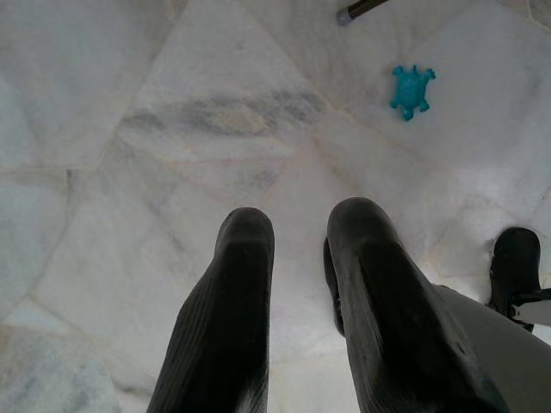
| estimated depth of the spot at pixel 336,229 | 9.8 centimetres. |
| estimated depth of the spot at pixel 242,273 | 6.6 centimetres. |
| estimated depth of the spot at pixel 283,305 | 65.0 centimetres. |
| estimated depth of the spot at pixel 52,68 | 67.5 centimetres. |
